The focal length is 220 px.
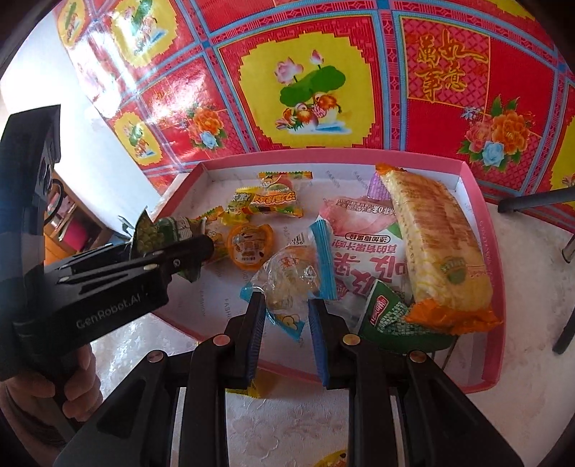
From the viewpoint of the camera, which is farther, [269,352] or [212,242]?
[212,242]

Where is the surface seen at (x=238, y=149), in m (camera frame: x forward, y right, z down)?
(0.230, -0.056, -0.103)

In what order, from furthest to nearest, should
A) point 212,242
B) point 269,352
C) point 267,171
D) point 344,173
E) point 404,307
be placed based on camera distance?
point 267,171 > point 344,173 > point 212,242 > point 269,352 > point 404,307

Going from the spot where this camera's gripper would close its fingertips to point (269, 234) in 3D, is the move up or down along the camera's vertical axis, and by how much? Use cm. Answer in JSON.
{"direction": "up", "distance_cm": 4.1}

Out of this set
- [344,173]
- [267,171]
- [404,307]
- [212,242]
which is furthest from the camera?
[267,171]

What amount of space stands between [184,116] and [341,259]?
0.236 meters

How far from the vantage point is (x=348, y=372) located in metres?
0.063

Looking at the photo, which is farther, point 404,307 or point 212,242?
point 212,242

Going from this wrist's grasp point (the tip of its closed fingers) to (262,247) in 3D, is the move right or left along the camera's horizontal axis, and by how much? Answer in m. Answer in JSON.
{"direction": "left", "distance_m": 0.020}

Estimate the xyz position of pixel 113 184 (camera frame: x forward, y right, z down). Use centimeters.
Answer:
(49.7, -52.8, -16.8)

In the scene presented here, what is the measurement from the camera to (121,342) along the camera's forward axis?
0.154m

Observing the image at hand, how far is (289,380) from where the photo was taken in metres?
0.113

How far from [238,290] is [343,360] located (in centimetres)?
10.5

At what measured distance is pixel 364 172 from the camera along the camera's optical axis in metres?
0.183

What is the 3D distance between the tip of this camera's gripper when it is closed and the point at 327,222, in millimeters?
52

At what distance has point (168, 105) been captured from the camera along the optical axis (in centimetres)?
19.8

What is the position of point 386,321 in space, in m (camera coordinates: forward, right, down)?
(0.087, 0.043, 0.036)

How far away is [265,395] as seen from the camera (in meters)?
0.110

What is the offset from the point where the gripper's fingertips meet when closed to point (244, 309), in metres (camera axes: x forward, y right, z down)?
(0.019, -0.032, 0.012)

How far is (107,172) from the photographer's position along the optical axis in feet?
1.443

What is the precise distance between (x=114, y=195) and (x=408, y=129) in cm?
82.4

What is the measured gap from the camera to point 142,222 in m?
0.126

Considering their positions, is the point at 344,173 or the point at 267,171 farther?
the point at 267,171

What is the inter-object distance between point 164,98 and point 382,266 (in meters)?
0.279

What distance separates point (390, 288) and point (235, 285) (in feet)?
0.358

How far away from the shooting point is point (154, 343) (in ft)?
0.483

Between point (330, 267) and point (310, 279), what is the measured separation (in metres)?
0.013
